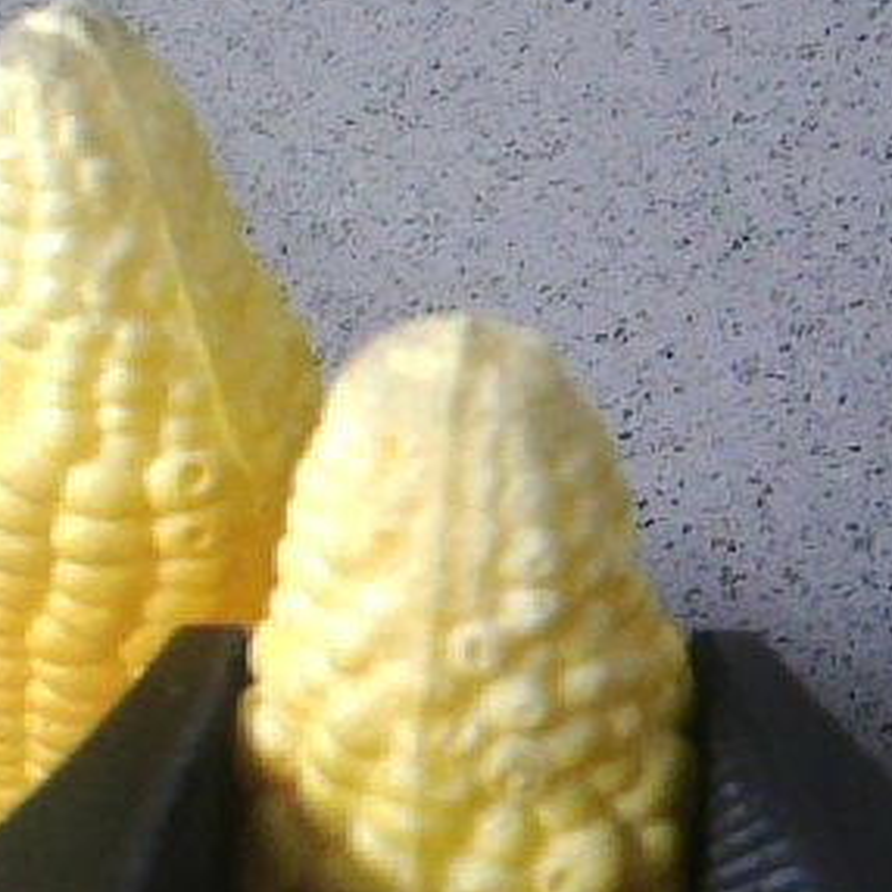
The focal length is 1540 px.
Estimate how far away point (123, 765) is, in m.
0.094
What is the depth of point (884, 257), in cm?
32.4
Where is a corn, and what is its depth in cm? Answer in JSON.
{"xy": [463, 750], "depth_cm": 9.8}
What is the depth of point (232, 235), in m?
0.134
